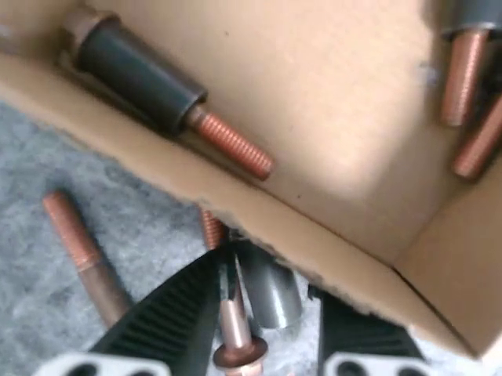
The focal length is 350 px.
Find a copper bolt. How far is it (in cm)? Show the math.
Pixel: (469, 43)
Edge pixels: (450, 125), (473, 29)
Apparent size = √((473 − 450)² + (125 − 29)²) = 99 px
Physical size ≈ 3.0 cm
Distance from the camera = focal length × physical size / apparent size = 350 × 3.0 / 99 = 10.6 cm
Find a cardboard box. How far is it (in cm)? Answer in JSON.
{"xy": [321, 80], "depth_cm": 12.5}
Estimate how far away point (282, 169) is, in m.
0.130
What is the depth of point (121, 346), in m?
0.078
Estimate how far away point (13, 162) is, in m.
0.132
